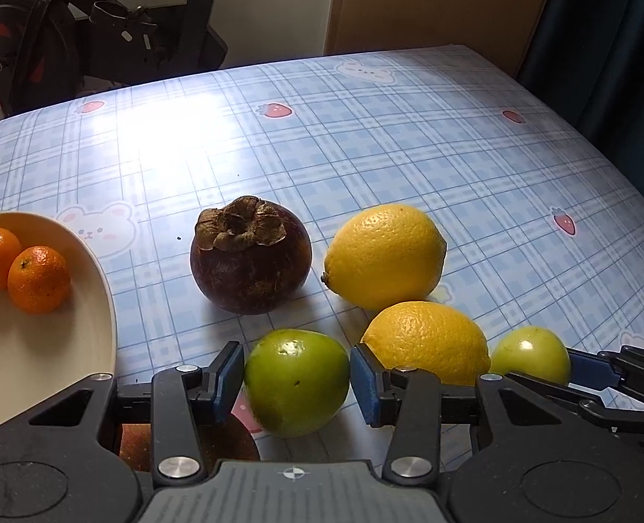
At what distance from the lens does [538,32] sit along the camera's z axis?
472mm

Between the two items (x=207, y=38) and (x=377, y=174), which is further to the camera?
(x=207, y=38)

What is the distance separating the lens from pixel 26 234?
188 millimetres

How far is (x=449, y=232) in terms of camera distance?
0.867 ft

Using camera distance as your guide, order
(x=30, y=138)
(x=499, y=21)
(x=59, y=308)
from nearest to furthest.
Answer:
(x=59, y=308), (x=30, y=138), (x=499, y=21)

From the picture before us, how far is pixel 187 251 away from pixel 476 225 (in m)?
0.200

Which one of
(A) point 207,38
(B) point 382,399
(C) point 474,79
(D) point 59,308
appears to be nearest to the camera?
(B) point 382,399

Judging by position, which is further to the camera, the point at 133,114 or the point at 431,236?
the point at 133,114

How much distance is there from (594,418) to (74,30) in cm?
115.7

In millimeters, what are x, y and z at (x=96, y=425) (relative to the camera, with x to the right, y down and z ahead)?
(-46, 34, 66)

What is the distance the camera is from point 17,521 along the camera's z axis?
0.037 meters

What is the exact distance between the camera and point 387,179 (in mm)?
288

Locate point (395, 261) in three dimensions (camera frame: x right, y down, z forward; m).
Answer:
(0.035, 0.000, 0.183)

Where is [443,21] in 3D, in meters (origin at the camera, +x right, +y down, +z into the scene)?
(0.185, -0.352, 0.484)

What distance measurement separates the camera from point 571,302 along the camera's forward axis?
0.803 feet

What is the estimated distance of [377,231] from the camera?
0.186 meters

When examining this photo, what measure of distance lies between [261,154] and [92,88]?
3.497 ft

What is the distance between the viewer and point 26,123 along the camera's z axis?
0.937 ft

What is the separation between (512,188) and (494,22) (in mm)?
357

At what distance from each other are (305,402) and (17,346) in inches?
6.43

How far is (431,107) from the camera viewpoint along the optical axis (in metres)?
0.364

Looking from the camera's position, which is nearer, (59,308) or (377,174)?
(59,308)

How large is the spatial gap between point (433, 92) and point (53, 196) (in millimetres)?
377
